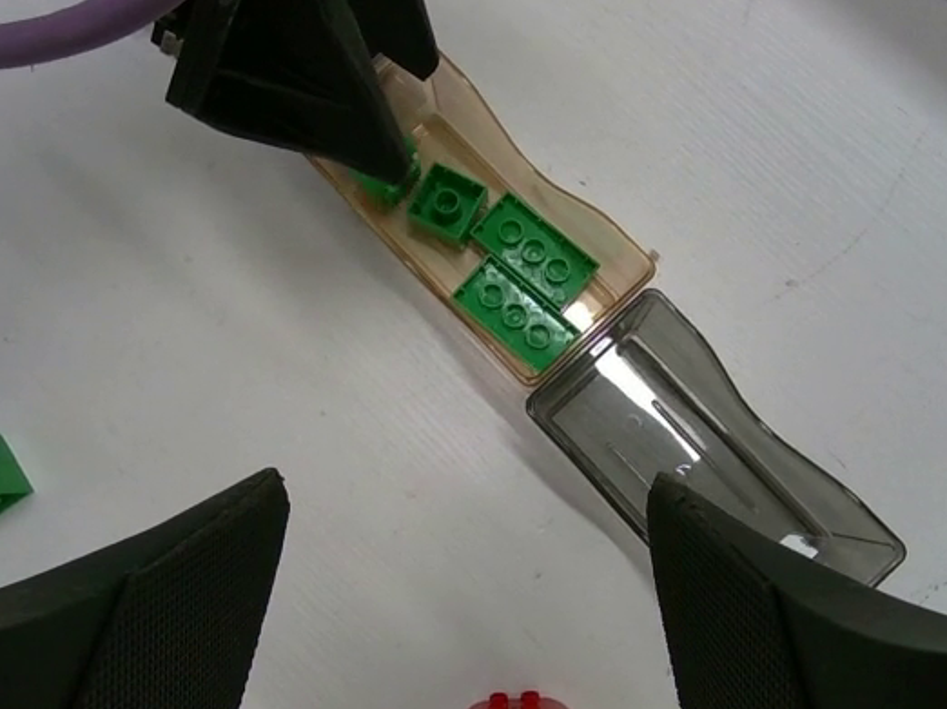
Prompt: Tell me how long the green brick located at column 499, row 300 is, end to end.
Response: 6.3 centimetres

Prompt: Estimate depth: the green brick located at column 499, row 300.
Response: 37.5 centimetres

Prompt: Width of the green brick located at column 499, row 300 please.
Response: 2.8 centimetres

